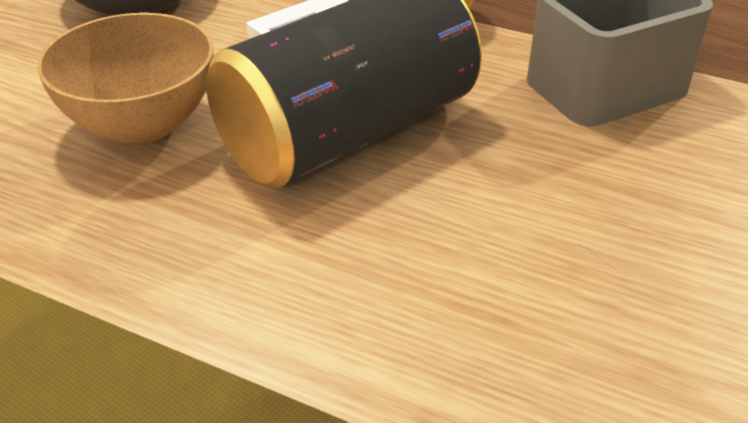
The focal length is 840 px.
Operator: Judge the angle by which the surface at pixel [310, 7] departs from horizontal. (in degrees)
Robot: About 0 degrees
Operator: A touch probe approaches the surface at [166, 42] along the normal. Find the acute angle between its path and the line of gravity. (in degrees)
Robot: About 69 degrees
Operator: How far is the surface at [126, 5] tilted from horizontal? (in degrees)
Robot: About 61 degrees
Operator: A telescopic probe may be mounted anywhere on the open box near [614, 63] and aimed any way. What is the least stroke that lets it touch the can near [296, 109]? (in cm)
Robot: About 4 cm
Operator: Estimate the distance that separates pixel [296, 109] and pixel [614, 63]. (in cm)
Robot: About 16 cm
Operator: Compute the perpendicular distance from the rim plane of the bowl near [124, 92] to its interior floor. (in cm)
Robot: About 4 cm
